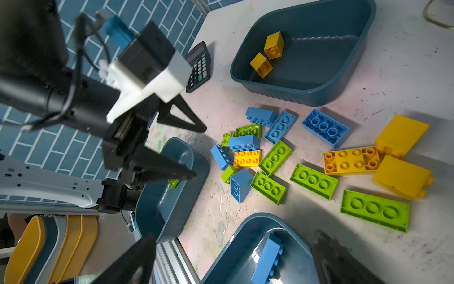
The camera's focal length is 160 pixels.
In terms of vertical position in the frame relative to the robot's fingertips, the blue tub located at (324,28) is further up.
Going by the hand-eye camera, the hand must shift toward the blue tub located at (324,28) up.
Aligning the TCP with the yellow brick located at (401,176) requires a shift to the right.
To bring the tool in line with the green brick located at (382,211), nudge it right.
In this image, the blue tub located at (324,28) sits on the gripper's right.
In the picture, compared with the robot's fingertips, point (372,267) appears lower.
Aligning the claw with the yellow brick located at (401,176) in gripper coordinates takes 20 cm to the right and 2 cm down.
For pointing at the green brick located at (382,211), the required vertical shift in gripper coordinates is down.
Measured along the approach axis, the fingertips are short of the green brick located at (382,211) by 8 cm.
